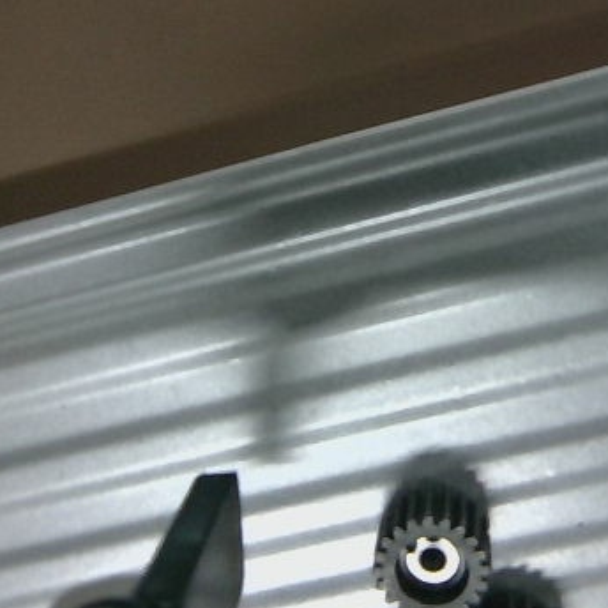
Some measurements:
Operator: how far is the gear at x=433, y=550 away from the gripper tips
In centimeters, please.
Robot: 1.3
